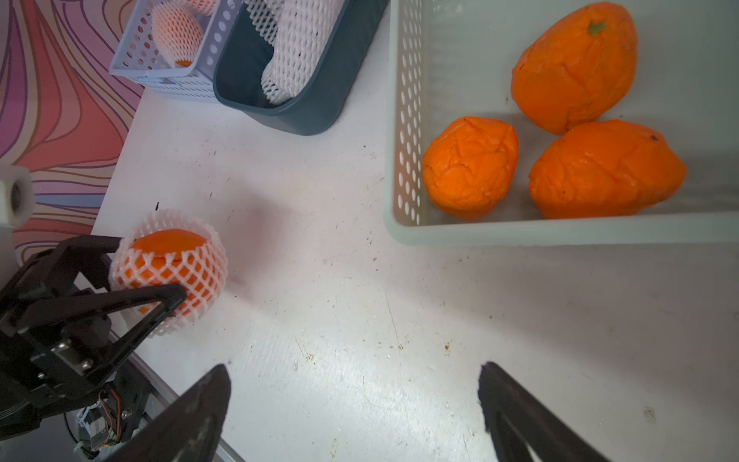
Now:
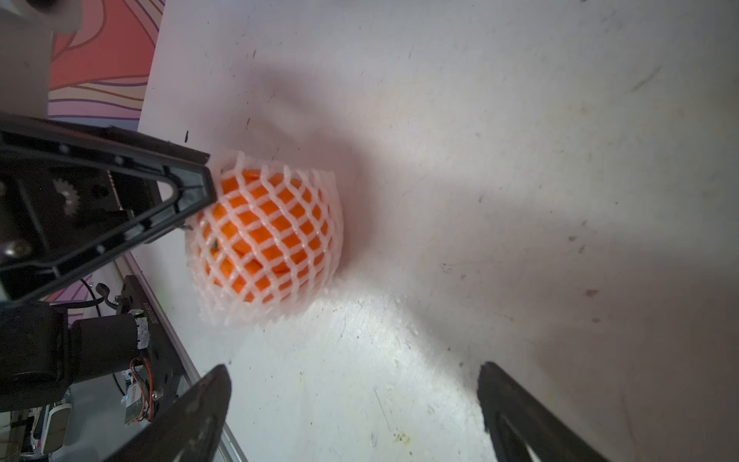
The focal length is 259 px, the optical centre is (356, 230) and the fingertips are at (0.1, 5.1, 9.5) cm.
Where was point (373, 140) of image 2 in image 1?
[288, 203]
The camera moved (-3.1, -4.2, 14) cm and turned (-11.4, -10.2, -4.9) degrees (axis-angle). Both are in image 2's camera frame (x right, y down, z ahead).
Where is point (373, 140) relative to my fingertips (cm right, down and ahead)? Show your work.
In image 1: (288, 203)
Lens distortion: small
Without the rotation = (288, 203) rotated by (11.4, 10.2, 4.9) degrees = (339, 147)
Disparity in x = 339 - 373 = -34 px
Pixels from centre = 339 - 356 = -17 px
Depth = (focal length * move right - pixels from centre * move ahead) / disparity = (259 * (-3.1) - (-17) * 14) / (-34) = (-802.9 - (-238)) / (-34) = -564.9 / (-34) = 16.6 cm
Right of the camera: about 1.1 cm
Down from the camera: about -5.4 cm
Offset = (right, down, depth) - fingertips = (1.1, -5.4, 16.6) - (0.1, 5.1, 9.5) = (1.0, -10.5, 7.1) cm
Between the fingers? no
